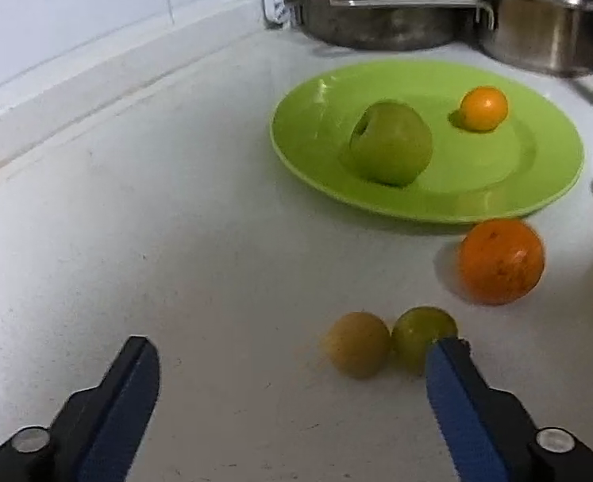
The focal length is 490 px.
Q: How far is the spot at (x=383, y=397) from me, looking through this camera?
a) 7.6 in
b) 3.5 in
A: a
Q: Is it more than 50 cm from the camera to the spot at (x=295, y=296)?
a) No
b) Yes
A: a
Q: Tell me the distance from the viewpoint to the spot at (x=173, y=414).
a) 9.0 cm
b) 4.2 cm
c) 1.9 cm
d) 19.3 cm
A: d
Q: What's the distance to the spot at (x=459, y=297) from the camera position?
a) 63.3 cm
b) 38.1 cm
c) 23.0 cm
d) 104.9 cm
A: c
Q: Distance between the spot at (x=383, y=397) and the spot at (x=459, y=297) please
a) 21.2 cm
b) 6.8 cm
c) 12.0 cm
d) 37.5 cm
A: b
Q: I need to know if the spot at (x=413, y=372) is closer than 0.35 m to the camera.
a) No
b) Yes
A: b
